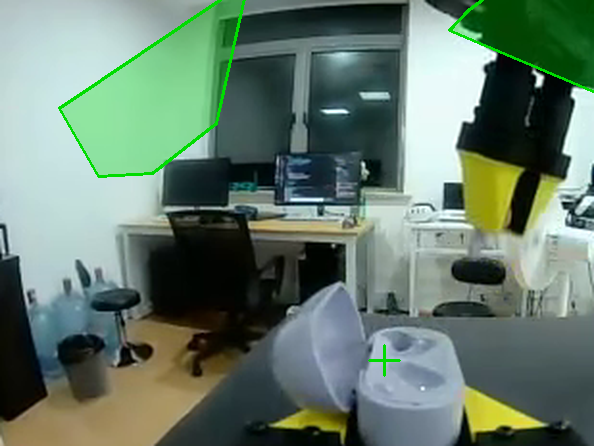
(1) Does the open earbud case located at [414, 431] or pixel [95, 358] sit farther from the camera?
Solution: pixel [95, 358]
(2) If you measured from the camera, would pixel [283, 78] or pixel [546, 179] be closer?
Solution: pixel [546, 179]
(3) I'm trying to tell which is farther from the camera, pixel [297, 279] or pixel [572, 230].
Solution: pixel [297, 279]
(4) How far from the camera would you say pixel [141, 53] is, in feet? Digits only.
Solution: 8.9
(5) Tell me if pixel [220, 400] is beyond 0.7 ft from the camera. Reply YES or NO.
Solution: YES
